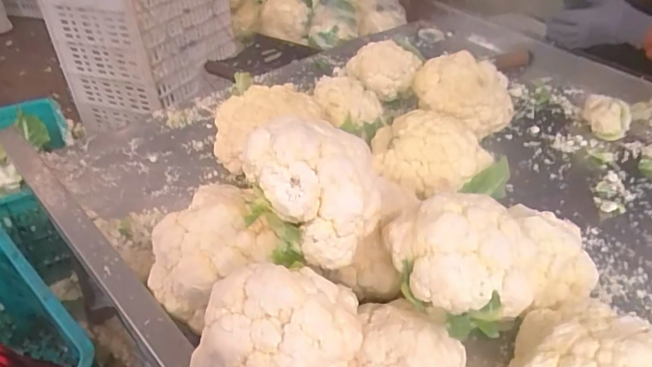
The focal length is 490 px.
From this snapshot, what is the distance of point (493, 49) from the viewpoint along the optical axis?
119.1cm

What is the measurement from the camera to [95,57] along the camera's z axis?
3.633 feet

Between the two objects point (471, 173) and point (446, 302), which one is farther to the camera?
point (471, 173)

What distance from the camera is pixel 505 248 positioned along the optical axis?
453mm

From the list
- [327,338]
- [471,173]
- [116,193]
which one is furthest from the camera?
[116,193]

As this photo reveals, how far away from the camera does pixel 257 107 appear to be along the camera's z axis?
0.712 meters

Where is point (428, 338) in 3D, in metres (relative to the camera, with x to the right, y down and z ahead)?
(0.096, 0.146, 0.459)

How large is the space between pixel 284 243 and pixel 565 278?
31.2cm

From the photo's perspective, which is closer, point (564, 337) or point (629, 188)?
point (564, 337)

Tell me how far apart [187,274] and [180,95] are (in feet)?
2.552

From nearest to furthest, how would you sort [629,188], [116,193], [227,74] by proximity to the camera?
[116,193]
[629,188]
[227,74]

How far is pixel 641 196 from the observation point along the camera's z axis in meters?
0.813

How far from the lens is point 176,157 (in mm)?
807

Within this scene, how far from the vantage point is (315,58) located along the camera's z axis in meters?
1.103

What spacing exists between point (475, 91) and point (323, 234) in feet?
1.501

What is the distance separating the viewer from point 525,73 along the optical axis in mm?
1102

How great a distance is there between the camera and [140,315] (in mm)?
498

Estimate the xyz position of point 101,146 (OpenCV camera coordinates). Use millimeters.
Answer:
(-377, -62, 818)

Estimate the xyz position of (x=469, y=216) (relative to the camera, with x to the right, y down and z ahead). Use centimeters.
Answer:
(13.5, 3.1, 46.1)

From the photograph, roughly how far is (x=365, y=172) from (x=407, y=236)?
0.241ft

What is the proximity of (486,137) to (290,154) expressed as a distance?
56.5 cm

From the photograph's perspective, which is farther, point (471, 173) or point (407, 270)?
point (471, 173)

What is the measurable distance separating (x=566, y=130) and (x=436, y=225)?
619mm
